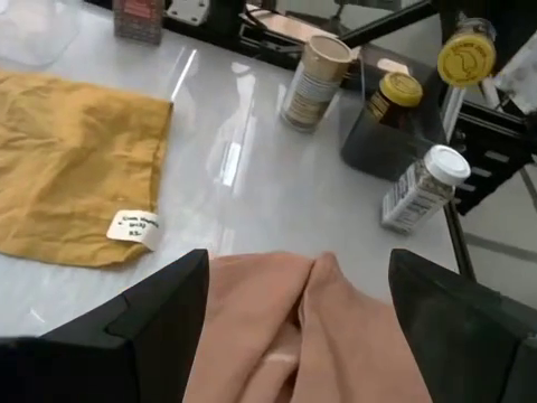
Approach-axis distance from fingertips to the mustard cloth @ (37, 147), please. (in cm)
Looking down the gripper's axis, the fingertips are behind the mustard cloth @ (37, 147) by 24.2 centimetres.
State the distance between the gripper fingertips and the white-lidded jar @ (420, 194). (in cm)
From the end effector fingertips to the white-lidded jar @ (420, 194) it is 30.8 centimetres.
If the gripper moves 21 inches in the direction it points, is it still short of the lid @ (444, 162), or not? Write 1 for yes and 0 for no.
0
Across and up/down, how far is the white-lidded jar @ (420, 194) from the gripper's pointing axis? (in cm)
In the gripper frame, pointing the fingers straight at the white-lidded jar @ (420, 194) calls for a shift of 14.6 centimetres right and 6.3 centimetres down.
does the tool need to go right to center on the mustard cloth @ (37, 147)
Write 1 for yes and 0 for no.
0
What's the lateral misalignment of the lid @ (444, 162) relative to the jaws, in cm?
The left-right offset of the lid @ (444, 162) with respect to the end effector is 16.3 centimetres right.
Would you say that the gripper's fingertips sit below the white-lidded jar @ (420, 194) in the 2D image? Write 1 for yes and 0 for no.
1.
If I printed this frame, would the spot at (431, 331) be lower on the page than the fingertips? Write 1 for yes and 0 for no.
1.
